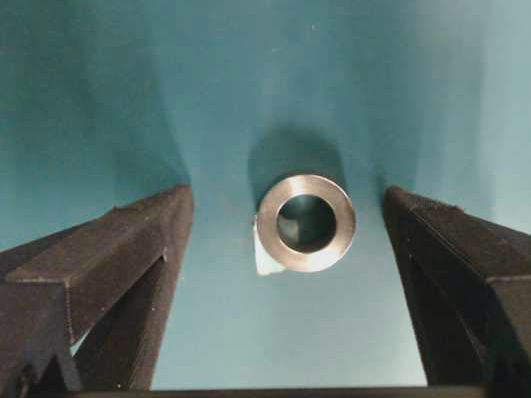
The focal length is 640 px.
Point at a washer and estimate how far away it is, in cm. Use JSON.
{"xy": [307, 184], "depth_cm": 14.8}
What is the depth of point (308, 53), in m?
0.146
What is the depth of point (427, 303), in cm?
13.7
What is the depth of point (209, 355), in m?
0.161
